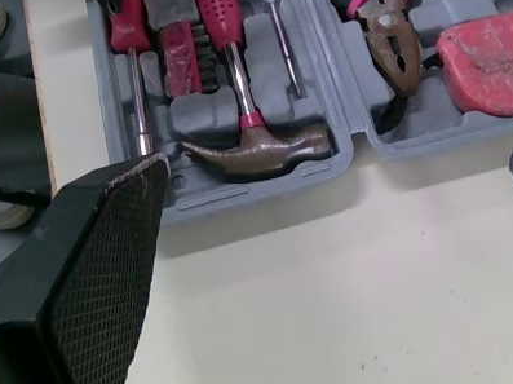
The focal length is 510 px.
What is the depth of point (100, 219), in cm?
7.1
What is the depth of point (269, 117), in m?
0.267
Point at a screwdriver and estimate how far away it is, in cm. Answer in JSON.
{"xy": [129, 39], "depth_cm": 28.3}
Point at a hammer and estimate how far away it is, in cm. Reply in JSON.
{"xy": [264, 153], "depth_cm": 25.7}
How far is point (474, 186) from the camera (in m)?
0.262
